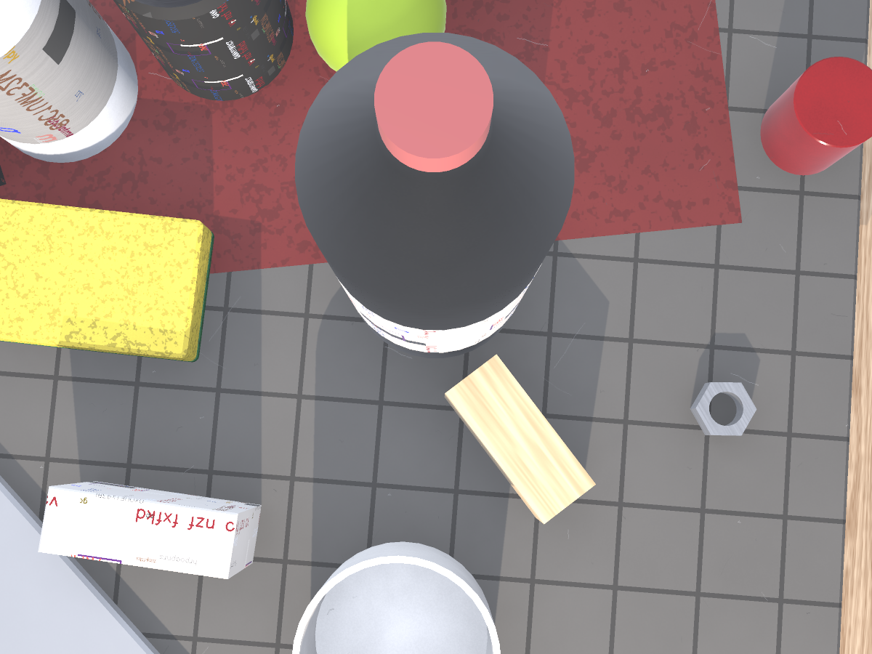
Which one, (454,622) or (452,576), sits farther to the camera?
(454,622)

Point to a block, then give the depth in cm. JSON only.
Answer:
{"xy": [519, 439], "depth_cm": 56.5}

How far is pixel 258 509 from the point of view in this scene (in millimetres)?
599

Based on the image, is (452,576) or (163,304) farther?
(163,304)

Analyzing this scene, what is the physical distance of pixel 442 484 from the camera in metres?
0.610

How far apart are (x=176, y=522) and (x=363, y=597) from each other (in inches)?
4.38

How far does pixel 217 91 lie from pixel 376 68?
26.1 cm

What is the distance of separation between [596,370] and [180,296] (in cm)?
20.6

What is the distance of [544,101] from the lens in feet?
1.248

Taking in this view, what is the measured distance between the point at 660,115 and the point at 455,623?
273mm

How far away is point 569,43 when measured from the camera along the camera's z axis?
63.1 cm

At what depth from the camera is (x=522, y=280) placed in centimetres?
39.9

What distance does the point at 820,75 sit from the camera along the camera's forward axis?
56.8cm

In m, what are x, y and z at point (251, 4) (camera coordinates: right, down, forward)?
(-0.079, -0.137, 0.527)

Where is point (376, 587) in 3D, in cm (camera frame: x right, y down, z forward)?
(-2.9, 12.7, 60.2)

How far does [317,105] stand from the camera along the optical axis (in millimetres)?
384

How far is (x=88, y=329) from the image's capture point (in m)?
0.585

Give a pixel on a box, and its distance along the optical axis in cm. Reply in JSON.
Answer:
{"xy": [150, 528], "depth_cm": 53.6}

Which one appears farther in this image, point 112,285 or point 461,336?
point 112,285
